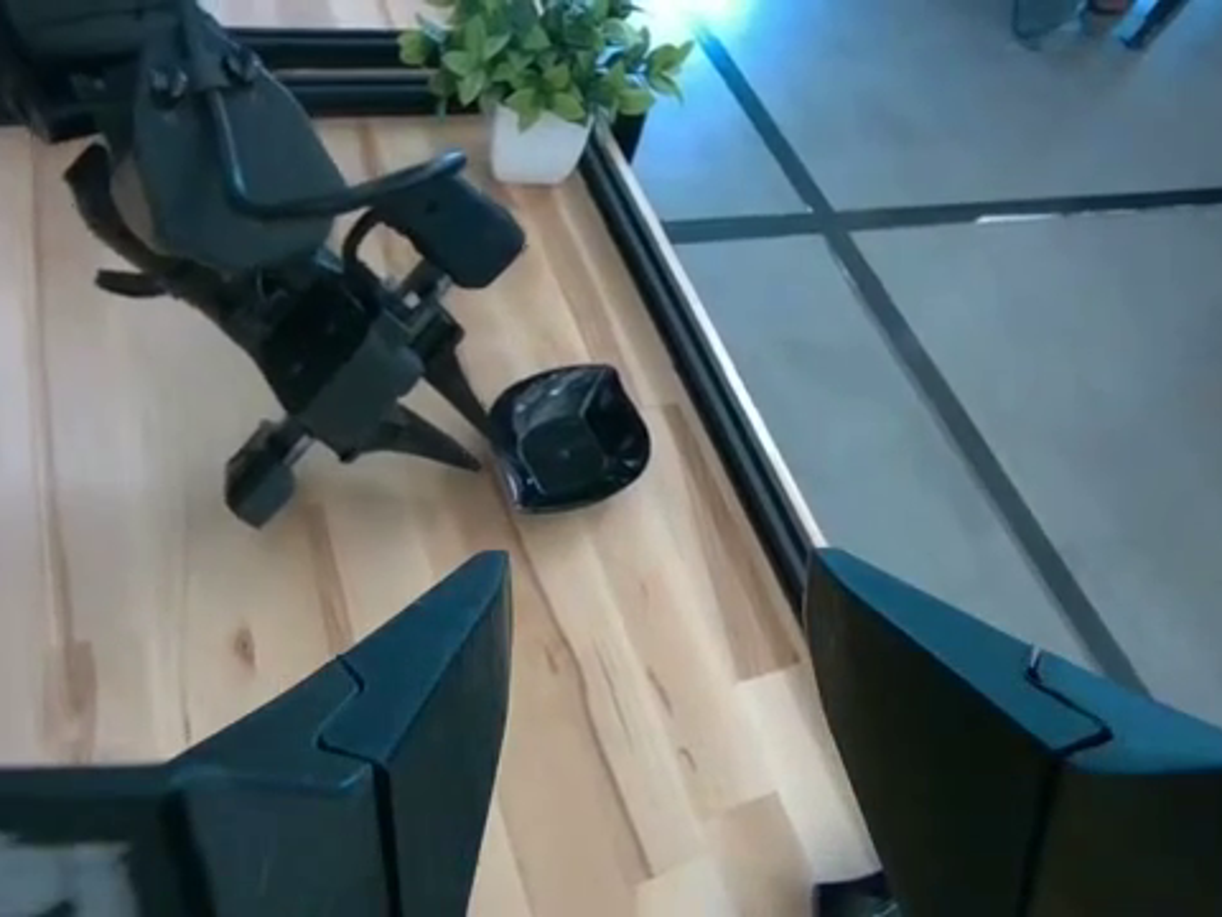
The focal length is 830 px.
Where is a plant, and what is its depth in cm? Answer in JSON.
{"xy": [533, 54], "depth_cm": 48.7}
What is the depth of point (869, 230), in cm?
209.0
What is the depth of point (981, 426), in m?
1.814
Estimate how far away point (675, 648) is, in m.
0.431
